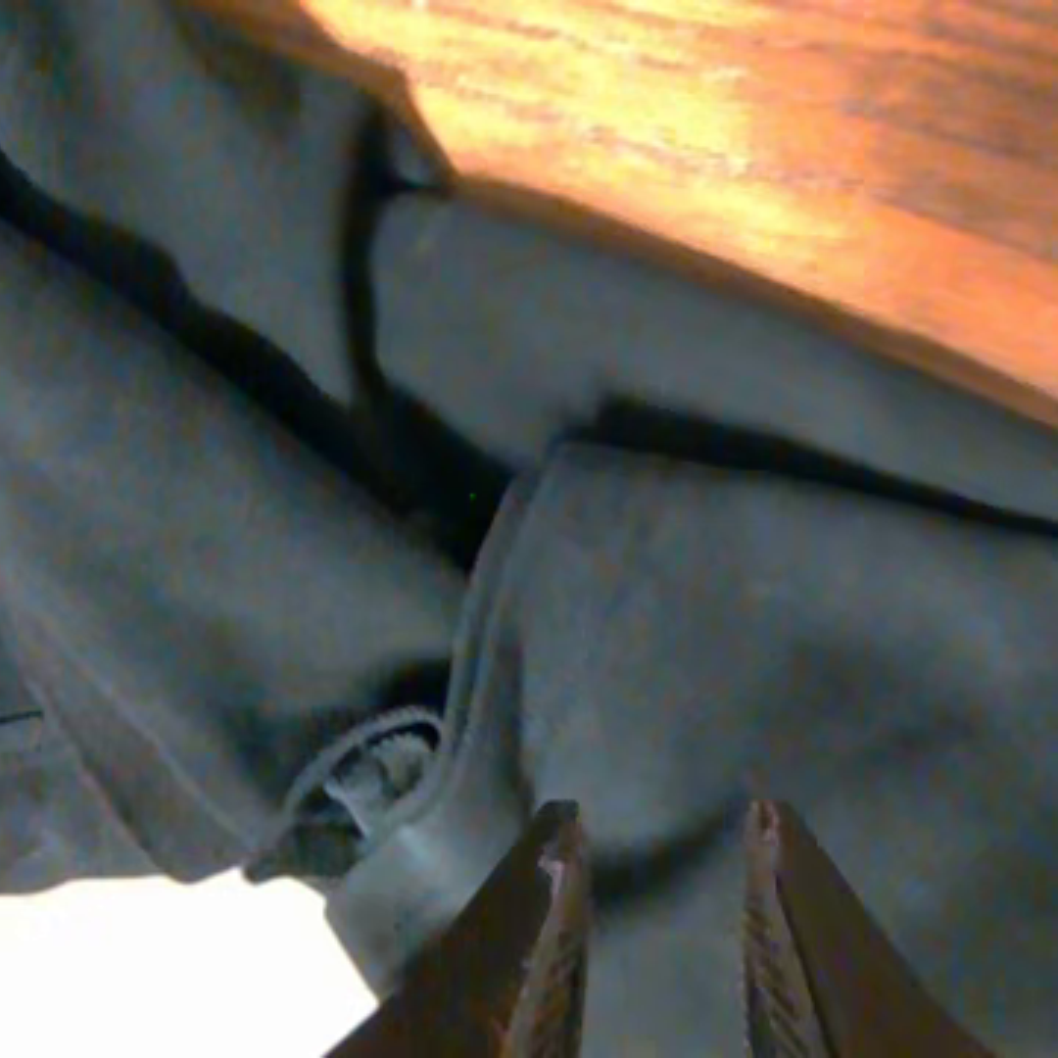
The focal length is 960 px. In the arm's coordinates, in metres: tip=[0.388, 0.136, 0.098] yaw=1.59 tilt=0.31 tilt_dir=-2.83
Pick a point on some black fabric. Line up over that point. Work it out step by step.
Black fabric: pixel (168, 377)
Going straight down, the gripper lands at: (708, 661)
Offset right in the image ≈ -0.093 m
Offset up in the image ≈ 0.050 m
Image right, in the arm's axes = (cos(yaw), sin(yaw)) = (cos(1.59), sin(1.59)) = (-0.019, 1.000)
Image up, in the arm's axes = (-sin(yaw), cos(yaw)) = (-1.000, -0.019)
Move = offset right * image right + offset up * image up = -0.093 * (-0.019, 1.000) + 0.050 * (-1.000, -0.019) = (-0.048, -0.094) m
Target = tip + move = (0.388, 0.136) + (-0.048, -0.094) = (0.340, 0.042) m
Distance to move = sqrt((-0.048)^2 + (-0.094)^2) = 0.106 m
Lined up to begin with (within 0.02 m)? 0.106 >= 0.02, so no
